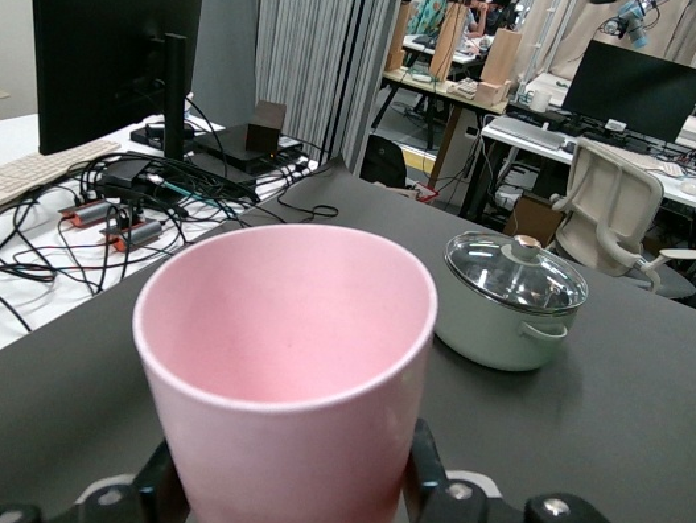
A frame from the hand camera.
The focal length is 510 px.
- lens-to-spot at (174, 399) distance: 3.7 in.
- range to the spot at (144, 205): 39.2 in.
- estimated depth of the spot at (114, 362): 26.7 in.
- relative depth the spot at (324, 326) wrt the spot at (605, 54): -86.3 in.
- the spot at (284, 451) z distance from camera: 3.7 in.
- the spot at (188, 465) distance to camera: 4.2 in.
